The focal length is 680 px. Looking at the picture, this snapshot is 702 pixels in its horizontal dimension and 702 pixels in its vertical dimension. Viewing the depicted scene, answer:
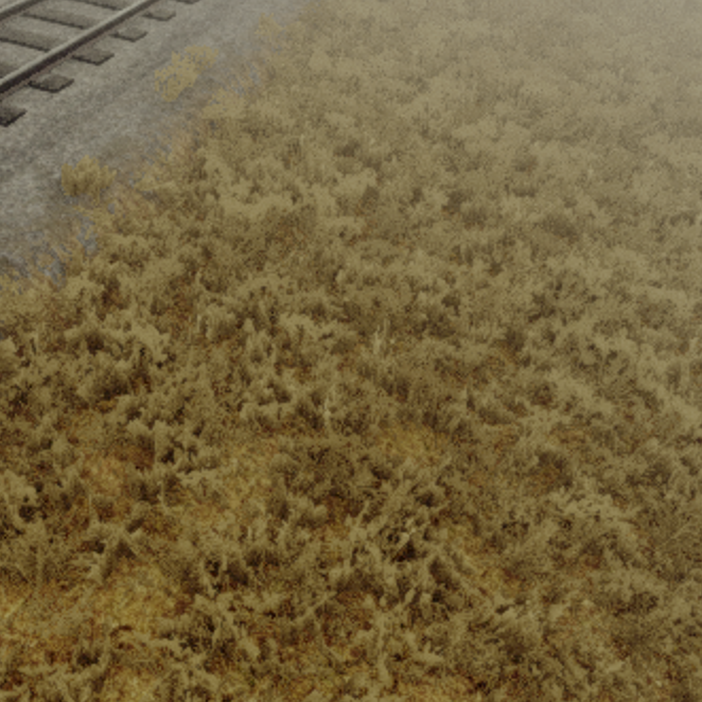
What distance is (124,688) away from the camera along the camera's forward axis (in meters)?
4.32

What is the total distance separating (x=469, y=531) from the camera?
18.7 feet

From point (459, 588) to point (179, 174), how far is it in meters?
5.68

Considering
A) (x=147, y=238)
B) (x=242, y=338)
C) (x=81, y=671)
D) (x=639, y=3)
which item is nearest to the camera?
(x=81, y=671)

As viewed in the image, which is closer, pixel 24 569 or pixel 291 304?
pixel 24 569

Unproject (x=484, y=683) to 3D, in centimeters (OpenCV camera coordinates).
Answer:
(84, 218, 488)

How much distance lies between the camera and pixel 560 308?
7.59 metres

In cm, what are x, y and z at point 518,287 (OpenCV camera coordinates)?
(165, -68, 718)

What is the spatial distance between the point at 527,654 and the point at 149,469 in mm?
3024

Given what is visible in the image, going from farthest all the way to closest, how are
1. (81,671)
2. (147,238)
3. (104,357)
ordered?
(147,238) → (104,357) → (81,671)

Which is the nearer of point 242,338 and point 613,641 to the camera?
point 613,641

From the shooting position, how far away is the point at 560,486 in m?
6.01

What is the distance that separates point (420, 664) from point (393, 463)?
1650 millimetres

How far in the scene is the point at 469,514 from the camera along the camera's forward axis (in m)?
5.40

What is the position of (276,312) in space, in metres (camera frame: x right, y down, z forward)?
(-0.78, -0.41, 6.80)

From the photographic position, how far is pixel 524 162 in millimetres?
10092

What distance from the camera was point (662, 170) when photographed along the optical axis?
10286mm

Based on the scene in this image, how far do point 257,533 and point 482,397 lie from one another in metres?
2.44

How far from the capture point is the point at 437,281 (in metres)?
7.49

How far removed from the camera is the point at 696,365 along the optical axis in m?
7.61

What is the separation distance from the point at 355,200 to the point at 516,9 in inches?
339

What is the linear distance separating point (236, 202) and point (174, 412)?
9.51ft

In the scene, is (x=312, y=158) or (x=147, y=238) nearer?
(x=147, y=238)
